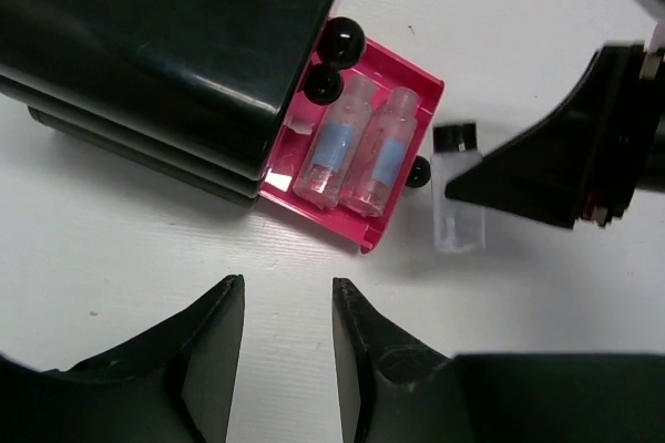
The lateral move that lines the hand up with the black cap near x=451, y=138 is 4.1 inches to the right.
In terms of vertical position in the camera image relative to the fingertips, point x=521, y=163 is further up.
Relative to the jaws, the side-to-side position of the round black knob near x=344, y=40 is 1.2 inches to the right.
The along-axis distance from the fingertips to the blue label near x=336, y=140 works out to 8.4 inches.
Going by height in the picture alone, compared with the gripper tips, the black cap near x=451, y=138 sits higher.
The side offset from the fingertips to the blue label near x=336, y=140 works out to 1.3 inches to the right.
